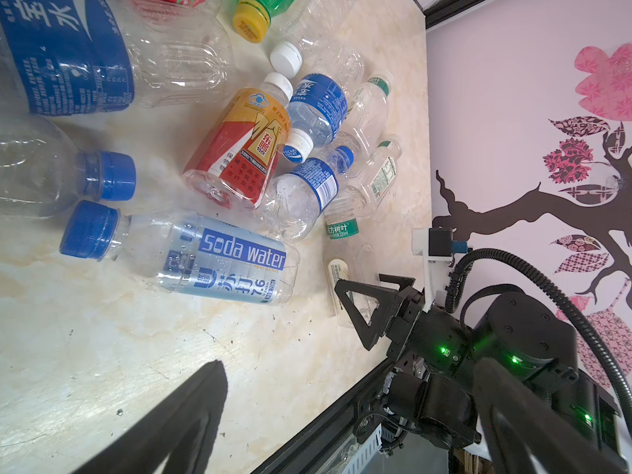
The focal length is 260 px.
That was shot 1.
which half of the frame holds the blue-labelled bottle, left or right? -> Left.
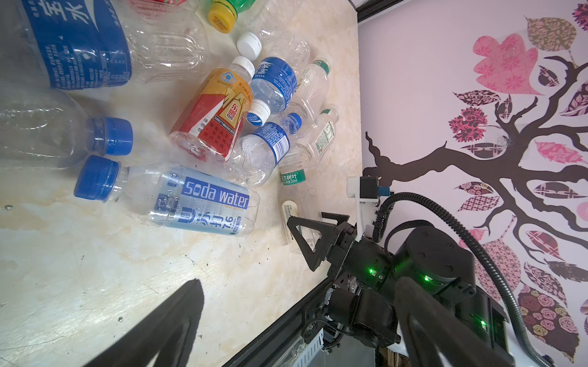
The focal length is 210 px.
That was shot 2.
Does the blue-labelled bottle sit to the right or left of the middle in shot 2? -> Left.
